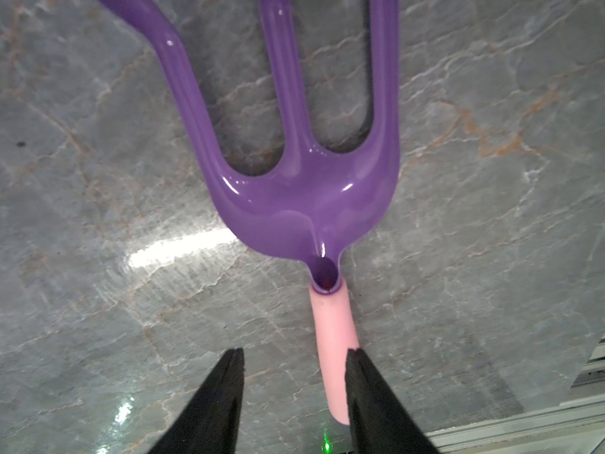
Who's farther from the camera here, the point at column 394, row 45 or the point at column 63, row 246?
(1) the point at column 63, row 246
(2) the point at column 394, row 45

1

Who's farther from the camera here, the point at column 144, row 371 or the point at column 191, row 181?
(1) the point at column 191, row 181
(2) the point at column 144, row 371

2

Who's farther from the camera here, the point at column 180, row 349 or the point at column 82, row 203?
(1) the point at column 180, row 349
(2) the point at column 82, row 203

1

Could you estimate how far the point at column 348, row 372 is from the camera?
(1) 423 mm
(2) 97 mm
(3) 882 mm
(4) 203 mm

2

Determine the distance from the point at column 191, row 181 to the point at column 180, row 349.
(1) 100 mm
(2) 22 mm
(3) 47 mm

1

